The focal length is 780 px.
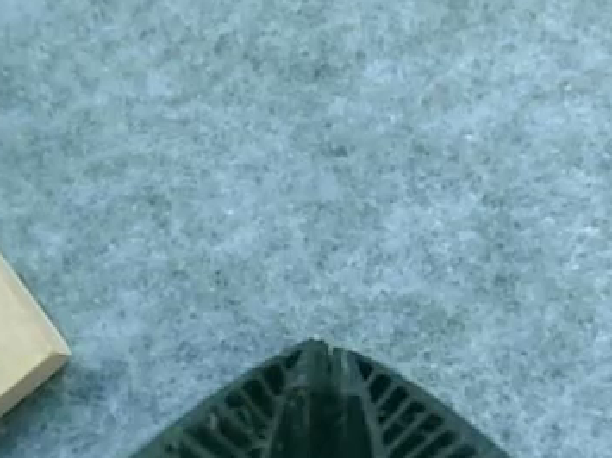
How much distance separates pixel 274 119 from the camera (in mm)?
158

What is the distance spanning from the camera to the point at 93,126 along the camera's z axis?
0.537 feet

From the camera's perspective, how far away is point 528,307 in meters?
0.142

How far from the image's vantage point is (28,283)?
0.158 metres

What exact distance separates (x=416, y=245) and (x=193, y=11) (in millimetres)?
69

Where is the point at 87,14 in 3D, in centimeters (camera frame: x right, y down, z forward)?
(-4.6, -4.6, 17.0)

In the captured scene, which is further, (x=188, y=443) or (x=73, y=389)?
(x=73, y=389)

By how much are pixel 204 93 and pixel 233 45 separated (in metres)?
0.012

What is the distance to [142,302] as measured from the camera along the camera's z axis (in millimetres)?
154

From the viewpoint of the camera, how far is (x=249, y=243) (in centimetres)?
15.3

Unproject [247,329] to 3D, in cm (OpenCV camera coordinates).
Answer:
(-1.1, 1.9, 14.9)

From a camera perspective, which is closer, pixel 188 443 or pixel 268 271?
pixel 188 443

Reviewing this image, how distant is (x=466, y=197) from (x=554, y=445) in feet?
0.159

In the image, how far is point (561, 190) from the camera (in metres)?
0.146

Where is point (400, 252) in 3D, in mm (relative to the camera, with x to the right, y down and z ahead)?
(18, 4, 148)

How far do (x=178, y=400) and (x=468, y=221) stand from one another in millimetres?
64

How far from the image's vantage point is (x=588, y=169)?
0.147 metres

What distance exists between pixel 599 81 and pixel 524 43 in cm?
1.7

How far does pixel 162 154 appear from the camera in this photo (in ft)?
0.526

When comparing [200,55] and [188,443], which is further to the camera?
[200,55]

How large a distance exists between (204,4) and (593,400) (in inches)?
4.39
